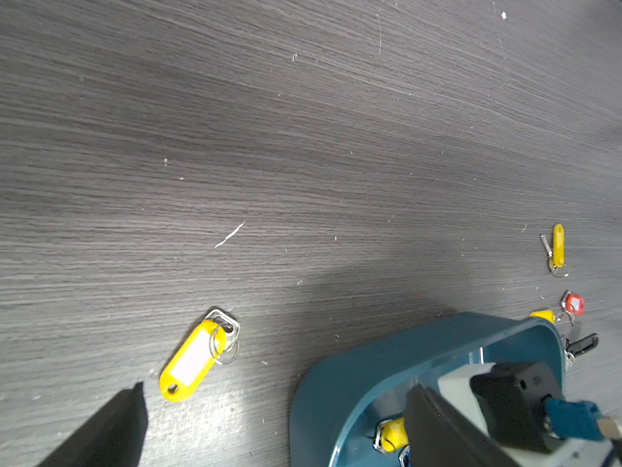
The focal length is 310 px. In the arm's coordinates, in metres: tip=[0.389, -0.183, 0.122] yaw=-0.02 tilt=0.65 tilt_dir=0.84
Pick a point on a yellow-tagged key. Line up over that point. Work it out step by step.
Yellow-tagged key: pixel (187, 368)
Where the gripper would land: (196, 326)
Gap right in the image ≈ -0.006 m
Gap up in the image ≈ -0.023 m
Image right, in the arm's axes = (cos(yaw), sin(yaw)) = (cos(-0.02), sin(-0.02)) = (1.000, -0.020)
Image up, in the arm's axes = (-sin(yaw), cos(yaw)) = (0.020, 1.000)
Move = gap right × image right + gap up × image up = -0.006 × (1.000, -0.020) + (-0.023) × (0.020, 1.000) = (-0.006, -0.023) m
Target = tip + move = (0.389, -0.183) + (-0.006, -0.023) = (0.383, -0.206) m
Length of the move = √((-0.006)² + (-0.023)²) = 0.024 m
Already lined up (within 0.02 m)? 0.024 ≥ 0.02, so no
